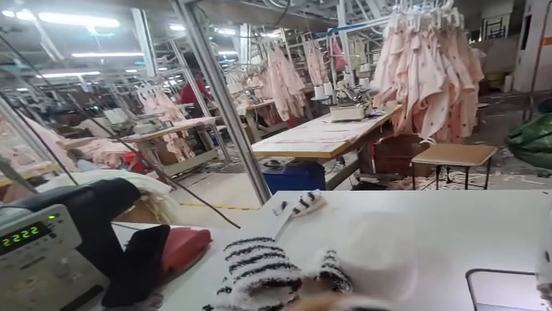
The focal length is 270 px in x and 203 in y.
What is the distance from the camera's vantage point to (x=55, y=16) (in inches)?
88.75

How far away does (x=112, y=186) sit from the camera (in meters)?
0.546

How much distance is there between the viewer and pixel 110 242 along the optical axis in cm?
51.2

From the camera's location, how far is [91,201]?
0.509 m

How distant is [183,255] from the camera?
492 millimetres

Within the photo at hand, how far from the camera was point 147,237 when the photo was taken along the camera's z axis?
1.755ft

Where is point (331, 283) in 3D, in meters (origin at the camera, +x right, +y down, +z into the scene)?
(0.059, 0.178, 0.263)

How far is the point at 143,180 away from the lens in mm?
1899

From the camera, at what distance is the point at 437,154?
1.480 meters

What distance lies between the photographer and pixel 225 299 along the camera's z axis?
0.245 meters

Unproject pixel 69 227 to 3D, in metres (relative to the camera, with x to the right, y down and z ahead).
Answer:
(-0.314, 0.151, 0.448)
